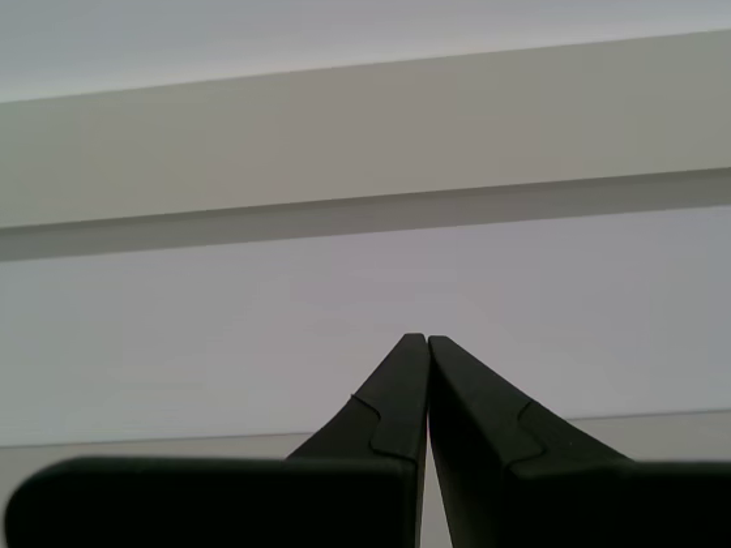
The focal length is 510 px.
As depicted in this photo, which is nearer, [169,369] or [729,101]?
[729,101]

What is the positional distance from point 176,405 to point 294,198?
276 mm

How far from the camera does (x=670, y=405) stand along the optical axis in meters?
0.508

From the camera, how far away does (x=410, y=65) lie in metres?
0.401

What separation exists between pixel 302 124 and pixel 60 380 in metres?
0.393

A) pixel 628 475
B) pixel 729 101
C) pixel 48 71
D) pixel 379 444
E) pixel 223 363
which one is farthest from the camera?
pixel 223 363

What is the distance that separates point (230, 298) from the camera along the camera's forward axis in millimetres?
513

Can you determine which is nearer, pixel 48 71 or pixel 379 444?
pixel 379 444

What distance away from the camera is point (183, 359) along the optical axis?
0.539 m

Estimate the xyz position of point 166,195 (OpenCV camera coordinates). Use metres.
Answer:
(-0.178, -0.071, 0.456)

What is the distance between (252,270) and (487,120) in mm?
261

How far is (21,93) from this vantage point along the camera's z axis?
0.457 meters

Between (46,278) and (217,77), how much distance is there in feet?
0.907

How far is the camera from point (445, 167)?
427mm

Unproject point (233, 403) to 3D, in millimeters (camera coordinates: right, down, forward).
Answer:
(-142, 140, 552)

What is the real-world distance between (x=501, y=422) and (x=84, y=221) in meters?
0.494

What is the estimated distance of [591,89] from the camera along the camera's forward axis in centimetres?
39.6

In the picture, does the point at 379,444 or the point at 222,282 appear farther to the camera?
the point at 222,282

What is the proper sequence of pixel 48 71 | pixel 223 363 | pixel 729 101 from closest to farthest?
pixel 729 101 < pixel 48 71 < pixel 223 363

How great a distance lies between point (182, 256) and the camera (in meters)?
0.503

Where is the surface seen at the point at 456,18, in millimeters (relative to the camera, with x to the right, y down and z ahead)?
(74, -210, 407)

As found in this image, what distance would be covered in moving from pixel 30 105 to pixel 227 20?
187mm

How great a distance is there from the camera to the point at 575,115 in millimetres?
404
